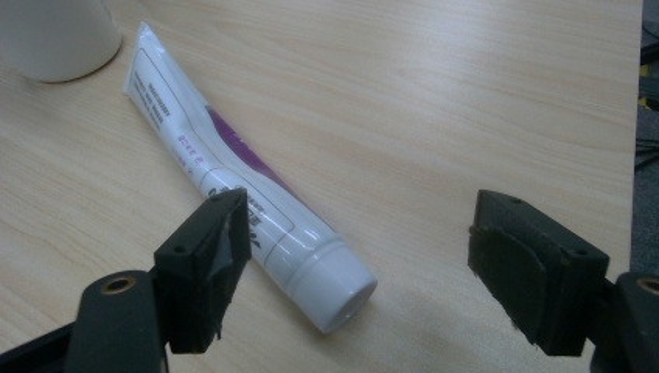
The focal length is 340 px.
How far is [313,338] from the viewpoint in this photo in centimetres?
13.2

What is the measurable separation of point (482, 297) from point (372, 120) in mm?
106

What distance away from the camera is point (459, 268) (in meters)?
0.14

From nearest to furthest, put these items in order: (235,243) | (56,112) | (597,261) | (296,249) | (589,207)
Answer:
(597,261)
(235,243)
(296,249)
(589,207)
(56,112)

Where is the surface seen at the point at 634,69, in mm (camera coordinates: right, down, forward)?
(183, -70, 201)

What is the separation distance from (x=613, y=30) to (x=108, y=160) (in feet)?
1.06

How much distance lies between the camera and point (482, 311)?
5.25 inches

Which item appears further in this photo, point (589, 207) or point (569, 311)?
point (589, 207)

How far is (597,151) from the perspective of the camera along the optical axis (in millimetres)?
171

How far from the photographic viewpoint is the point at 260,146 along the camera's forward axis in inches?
7.32

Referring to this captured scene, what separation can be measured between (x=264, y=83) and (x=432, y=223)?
134 mm

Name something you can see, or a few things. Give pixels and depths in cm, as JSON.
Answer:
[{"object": "cup", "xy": [53, 39], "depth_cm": 20.3}]

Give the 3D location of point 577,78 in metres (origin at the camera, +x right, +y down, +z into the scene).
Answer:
(0.148, -0.064, 0.199)

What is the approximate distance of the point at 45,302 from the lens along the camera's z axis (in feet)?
0.48

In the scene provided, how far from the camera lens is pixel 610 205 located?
0.507 feet

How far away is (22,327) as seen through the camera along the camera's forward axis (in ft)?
0.46

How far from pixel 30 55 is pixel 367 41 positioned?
0.21 m

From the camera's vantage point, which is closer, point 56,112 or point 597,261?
point 597,261
